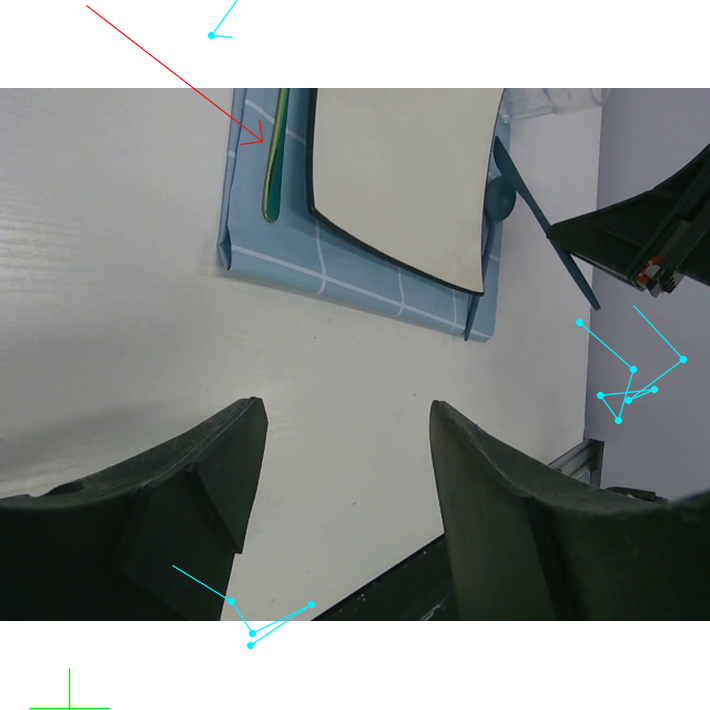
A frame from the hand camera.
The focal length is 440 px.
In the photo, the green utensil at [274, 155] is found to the left of the gripper.
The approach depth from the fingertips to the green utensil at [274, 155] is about 16.1 cm.
